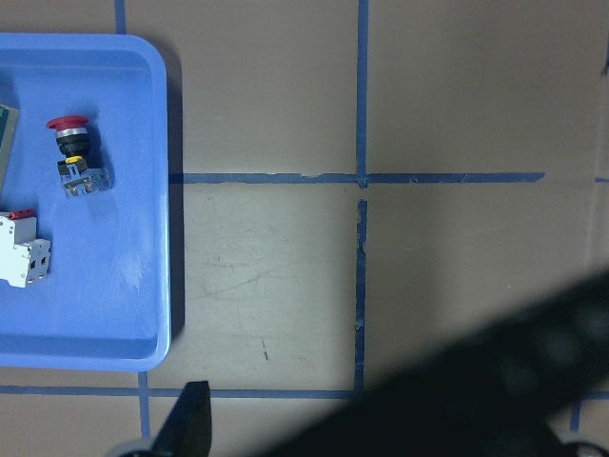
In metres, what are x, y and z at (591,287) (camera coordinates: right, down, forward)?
(0.300, 0.060, 0.465)

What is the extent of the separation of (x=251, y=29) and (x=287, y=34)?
36 mm

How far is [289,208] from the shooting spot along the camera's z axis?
0.457m

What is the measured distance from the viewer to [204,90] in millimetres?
440

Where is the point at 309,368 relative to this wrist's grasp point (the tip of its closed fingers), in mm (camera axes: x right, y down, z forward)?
(-9, 95, 324)

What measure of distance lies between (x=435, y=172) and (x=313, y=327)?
0.680 feet

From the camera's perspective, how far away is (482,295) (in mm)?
468

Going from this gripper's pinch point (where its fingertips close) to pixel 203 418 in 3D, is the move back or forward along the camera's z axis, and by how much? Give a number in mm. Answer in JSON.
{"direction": "back", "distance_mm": 24}

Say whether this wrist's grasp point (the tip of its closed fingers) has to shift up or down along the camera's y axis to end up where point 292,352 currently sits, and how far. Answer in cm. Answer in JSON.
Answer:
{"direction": "down", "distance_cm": 7.6}

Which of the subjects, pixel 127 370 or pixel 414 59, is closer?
pixel 414 59

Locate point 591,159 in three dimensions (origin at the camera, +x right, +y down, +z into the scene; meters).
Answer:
(0.287, -0.071, 0.444)

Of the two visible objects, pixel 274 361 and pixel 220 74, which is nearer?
pixel 220 74

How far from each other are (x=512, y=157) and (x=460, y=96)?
82 millimetres

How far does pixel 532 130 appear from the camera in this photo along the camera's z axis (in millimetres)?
441

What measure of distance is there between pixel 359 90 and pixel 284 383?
321 mm

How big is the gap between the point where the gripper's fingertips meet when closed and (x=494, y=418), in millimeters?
52

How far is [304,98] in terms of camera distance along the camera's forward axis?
0.440 meters

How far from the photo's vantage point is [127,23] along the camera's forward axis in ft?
1.417

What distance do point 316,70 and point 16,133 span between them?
0.312 meters

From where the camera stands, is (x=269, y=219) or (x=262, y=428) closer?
(x=269, y=219)

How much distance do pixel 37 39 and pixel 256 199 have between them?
251 millimetres

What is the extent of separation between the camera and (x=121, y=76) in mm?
437

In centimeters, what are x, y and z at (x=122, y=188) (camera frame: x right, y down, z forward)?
(-19.0, -4.3, 45.4)

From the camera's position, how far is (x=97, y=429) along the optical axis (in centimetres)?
50.0

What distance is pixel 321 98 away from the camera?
440 mm
